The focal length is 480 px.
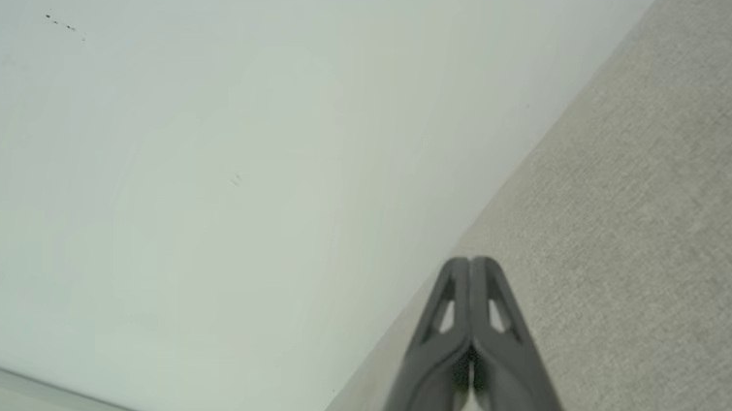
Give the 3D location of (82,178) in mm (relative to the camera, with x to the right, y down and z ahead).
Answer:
(-400, -36, 774)

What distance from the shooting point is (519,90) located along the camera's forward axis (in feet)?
1.903

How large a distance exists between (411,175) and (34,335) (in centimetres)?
78.5

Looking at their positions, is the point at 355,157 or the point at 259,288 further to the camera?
the point at 259,288

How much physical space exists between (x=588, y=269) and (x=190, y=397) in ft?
3.212

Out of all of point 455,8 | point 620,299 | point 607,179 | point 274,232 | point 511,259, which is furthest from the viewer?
point 274,232

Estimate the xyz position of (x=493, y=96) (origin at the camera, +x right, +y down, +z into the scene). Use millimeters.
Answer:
(159, -138, 590)

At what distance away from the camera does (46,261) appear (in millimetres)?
870

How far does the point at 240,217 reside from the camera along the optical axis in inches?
29.75

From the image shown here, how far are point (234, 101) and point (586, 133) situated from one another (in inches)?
18.68

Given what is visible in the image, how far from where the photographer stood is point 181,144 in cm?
71.3

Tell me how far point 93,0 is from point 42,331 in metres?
0.634

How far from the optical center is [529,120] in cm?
59.4

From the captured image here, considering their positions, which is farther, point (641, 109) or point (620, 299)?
point (641, 109)

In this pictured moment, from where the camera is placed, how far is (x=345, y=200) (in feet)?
2.317

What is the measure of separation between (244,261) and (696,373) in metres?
0.716

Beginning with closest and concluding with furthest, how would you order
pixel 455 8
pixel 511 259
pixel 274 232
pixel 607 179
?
pixel 607 179 < pixel 511 259 < pixel 455 8 < pixel 274 232

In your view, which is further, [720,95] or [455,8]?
[455,8]

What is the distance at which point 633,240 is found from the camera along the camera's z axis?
0.723 ft

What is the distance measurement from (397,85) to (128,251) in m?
0.516

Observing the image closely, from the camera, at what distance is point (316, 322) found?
2.773ft

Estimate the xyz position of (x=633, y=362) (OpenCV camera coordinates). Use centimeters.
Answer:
(11.4, 6.7, 18.4)

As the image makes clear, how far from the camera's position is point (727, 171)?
0.186 metres
